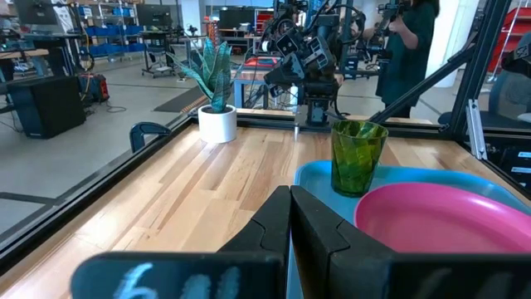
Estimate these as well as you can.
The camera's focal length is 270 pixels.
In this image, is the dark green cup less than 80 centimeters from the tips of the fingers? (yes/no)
Yes.

